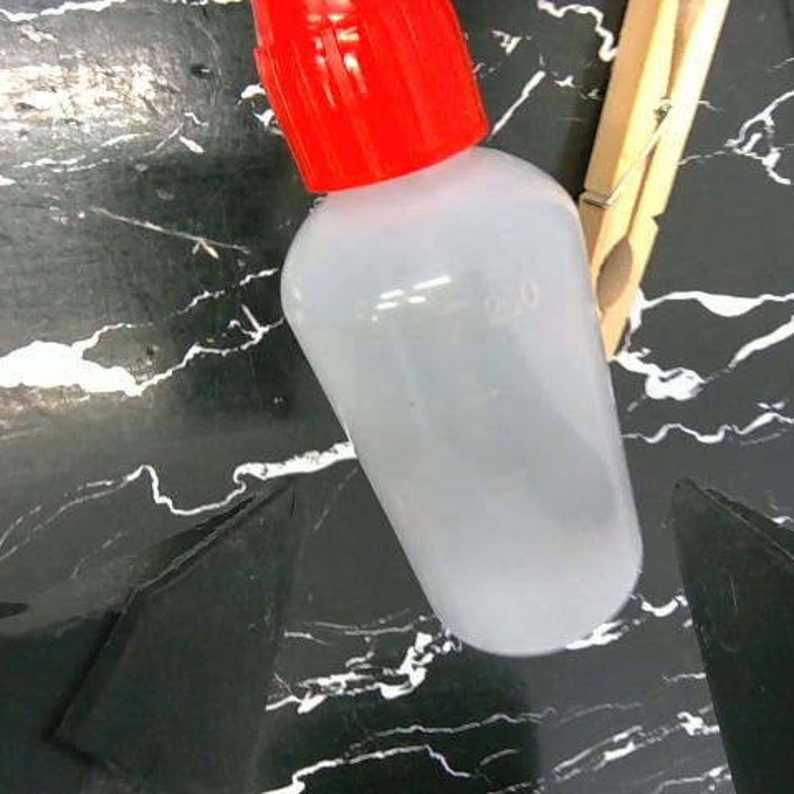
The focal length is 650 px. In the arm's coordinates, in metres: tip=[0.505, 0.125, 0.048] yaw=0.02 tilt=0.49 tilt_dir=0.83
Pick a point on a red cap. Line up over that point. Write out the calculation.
Red cap: at (371, 86)
Where the gripper would land: (485, 488)
Error right in the image ≈ -0.018 m
Error up in the image ≈ 0.084 m
Image right, in the arm's axes = (cos(yaw), sin(yaw)) = (cos(0.02), sin(0.02)) = (1.000, 0.020)
Image up, in the arm's axes = (-sin(yaw), cos(yaw)) = (-0.020, 1.000)
Move = error right × image right + error up × image up = -0.018 × (1.000, 0.020) + 0.084 × (-0.020, 1.000) = (-0.020, 0.084) m
Goal = tip + move = (0.505, 0.125) + (-0.020, 0.084) = (0.485, 0.209) m
Distance to move = √((-0.020)² + 0.084²) = 0.086 m
Lined up to begin with (within 0.02 m)? 0.086 ≥ 0.02, so no
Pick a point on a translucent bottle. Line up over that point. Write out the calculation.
Translucent bottle: at (437, 293)
Where the gripper would land: (485, 488)
Error right in the image ≈ -0.012 m
Error up in the image ≈ 0.053 m
Image right, in the arm's axes = (cos(yaw), sin(yaw)) = (cos(0.02), sin(0.02)) = (1.000, 0.020)
Image up, in the arm's axes = (-sin(yaw), cos(yaw)) = (-0.020, 1.000)
Move = error right × image right + error up × image up = -0.012 × (1.000, 0.020) + 0.053 × (-0.020, 1.000) = (-0.013, 0.053) m
Goal = tip + move = (0.505, 0.125) + (-0.013, 0.053) = (0.492, 0.178) m
Distance to move = √((-0.013)² + 0.053²) = 0.055 m
Lined up to begin with (within 0.02 m)? 0.055 ≥ 0.02, so no
